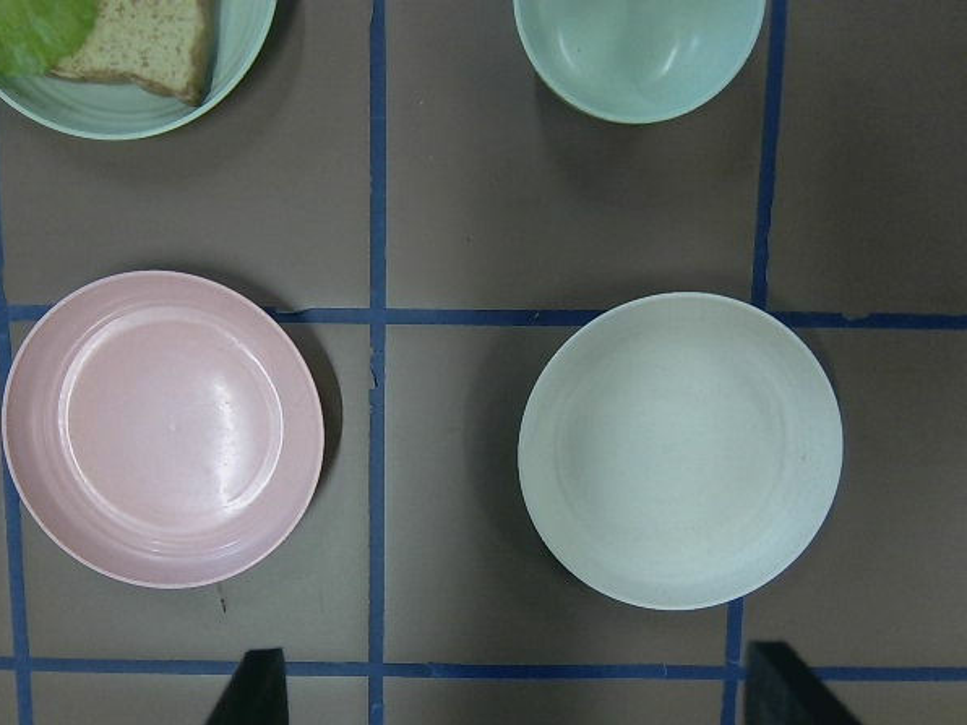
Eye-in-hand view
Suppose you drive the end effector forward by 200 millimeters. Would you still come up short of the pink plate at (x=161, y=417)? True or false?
true
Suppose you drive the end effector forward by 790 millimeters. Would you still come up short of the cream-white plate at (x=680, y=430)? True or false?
false
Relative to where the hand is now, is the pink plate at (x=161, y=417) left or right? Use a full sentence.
In the photo, the pink plate at (x=161, y=417) is found to the left of the gripper.
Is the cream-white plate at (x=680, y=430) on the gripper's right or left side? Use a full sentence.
For alignment with the cream-white plate at (x=680, y=430), the direction of travel is right.
